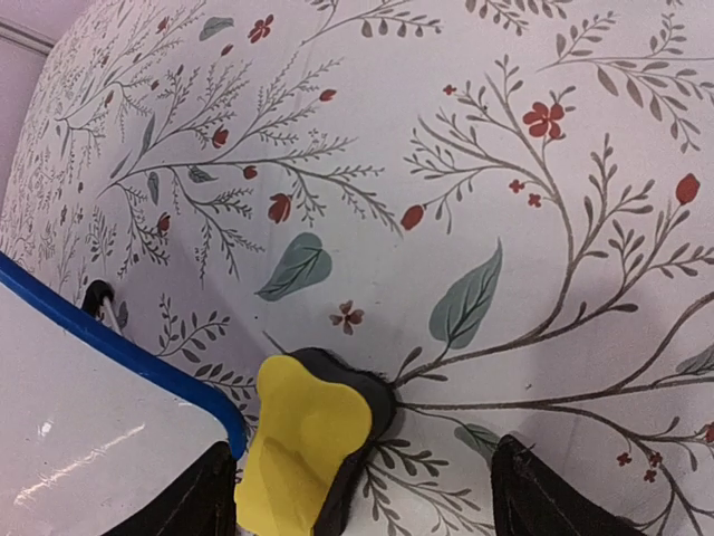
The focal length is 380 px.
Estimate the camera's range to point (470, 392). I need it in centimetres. approximately 10.1cm
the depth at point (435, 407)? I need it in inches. approximately 4.1in
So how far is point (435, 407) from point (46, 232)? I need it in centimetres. approximately 37.1cm
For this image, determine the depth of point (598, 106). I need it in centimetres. approximately 9.1cm
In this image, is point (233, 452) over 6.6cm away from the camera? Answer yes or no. yes
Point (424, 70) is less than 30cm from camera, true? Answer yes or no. yes
